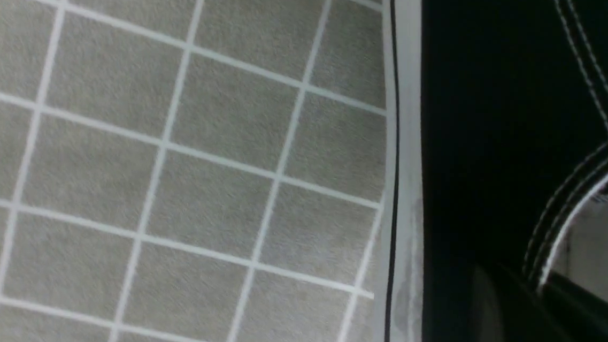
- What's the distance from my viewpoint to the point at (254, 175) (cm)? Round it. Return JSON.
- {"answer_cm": 20}
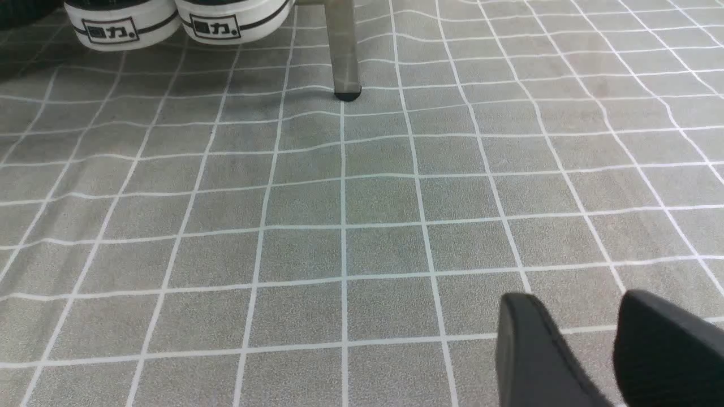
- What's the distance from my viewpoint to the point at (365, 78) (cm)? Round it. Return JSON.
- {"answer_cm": 42}
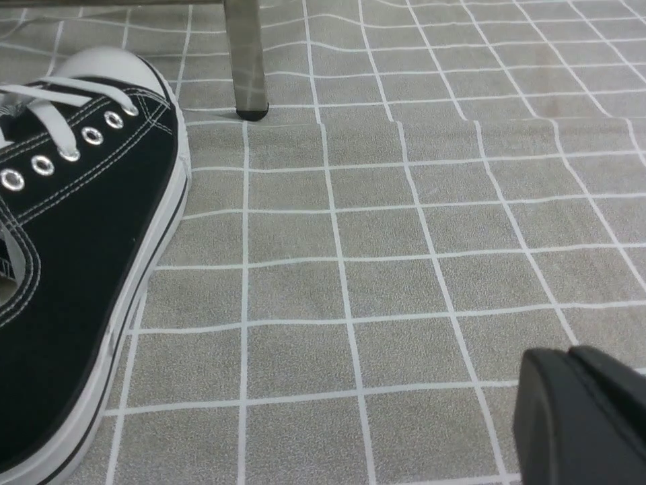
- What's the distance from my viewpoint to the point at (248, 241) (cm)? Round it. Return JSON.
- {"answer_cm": 32}
